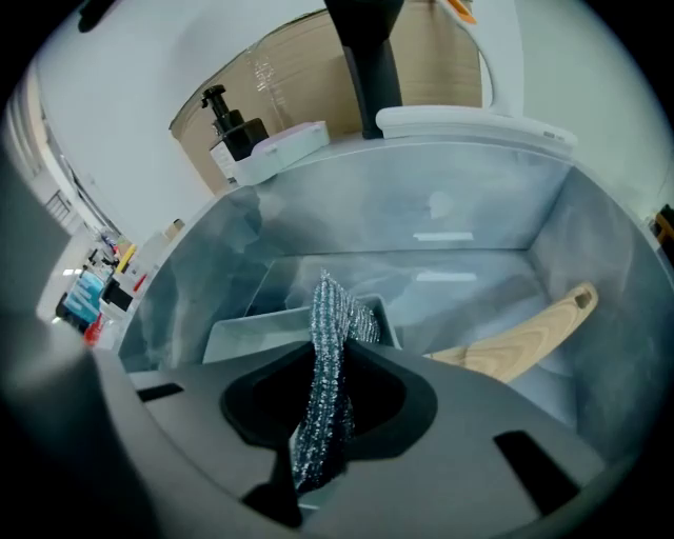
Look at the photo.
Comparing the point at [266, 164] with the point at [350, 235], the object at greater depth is the point at [350, 235].
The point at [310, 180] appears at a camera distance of 14.6 centimeters.
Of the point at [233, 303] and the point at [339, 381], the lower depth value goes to the point at [339, 381].
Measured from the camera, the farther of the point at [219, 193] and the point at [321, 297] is the point at [219, 193].
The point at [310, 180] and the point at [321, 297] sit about 11.5 centimeters from each other.
